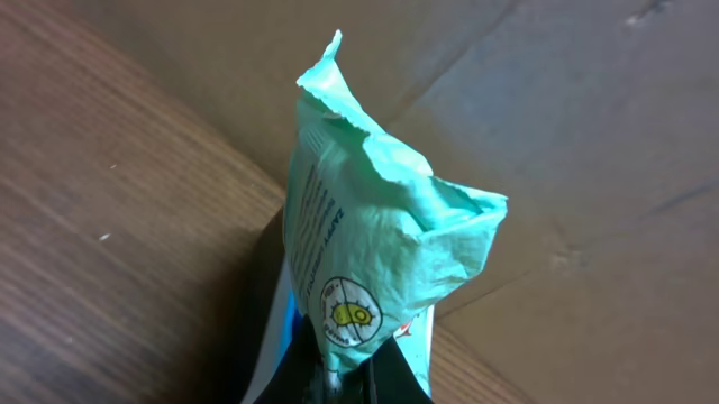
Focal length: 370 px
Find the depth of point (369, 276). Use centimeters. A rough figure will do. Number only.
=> 7
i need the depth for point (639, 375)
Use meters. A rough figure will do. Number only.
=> 0.27
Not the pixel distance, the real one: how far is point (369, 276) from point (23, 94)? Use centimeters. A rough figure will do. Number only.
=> 24
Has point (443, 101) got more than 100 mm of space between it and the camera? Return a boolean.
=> true
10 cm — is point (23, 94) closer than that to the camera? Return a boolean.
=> false
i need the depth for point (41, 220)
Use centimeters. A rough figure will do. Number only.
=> 17
